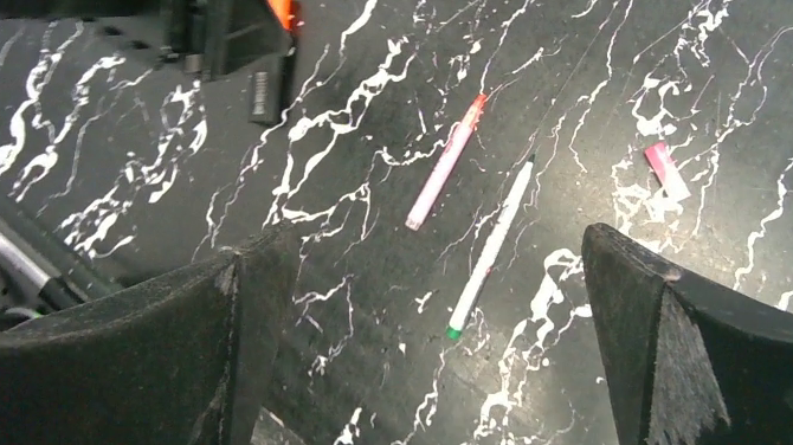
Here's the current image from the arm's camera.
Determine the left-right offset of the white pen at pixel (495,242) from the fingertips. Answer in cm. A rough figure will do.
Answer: right by 3
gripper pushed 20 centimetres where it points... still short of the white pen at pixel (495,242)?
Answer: No.
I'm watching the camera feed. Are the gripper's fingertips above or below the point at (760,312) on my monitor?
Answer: Above.
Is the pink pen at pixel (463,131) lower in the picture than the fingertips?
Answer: No.
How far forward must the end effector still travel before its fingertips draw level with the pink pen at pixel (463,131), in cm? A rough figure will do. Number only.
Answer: 17
